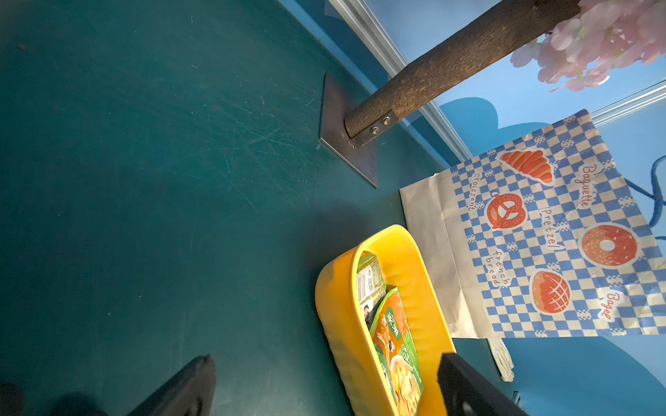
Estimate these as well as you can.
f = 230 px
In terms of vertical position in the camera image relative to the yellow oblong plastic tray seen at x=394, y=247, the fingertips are further down.
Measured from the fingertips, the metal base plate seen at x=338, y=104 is 34.7 centimetres away.
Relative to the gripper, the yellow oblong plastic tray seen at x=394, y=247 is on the right.
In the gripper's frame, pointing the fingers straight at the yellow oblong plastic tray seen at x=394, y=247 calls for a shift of 8.4 centimetres right and 7.6 centimetres down.
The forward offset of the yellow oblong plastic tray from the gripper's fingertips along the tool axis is 19.3 centimetres.
